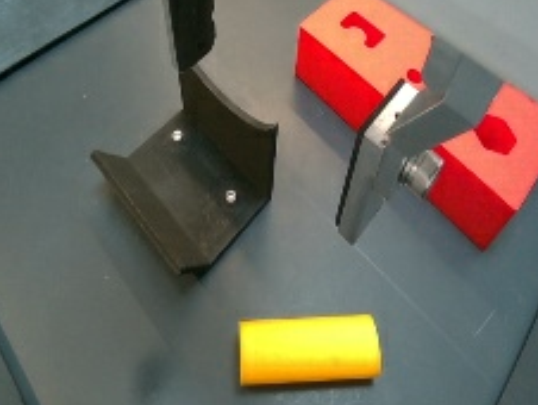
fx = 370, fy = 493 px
**From the camera's view, the space between the dark fixture and the yellow peg lies on which side of the yellow peg, left or right?
[1] left
[2] right**
1

**If the red board at [367, 53] must leave the photo by the nearest side, which way does it travel, left or right?
[1] left
[2] right**
2

**Suppose the wrist-camera picture is spun 180 degrees. Of the yellow peg or the dark fixture, which ends up closer to the image's top?
[1] the yellow peg
[2] the dark fixture**
1

**Which of the yellow peg or the dark fixture does not have the other one to its left, from the camera's view?
[1] the yellow peg
[2] the dark fixture**
2

**If y counts upward from the bottom of the image, does max(y of the dark fixture, y of the yellow peg) equal the y of the dark fixture?
[1] no
[2] yes**
2

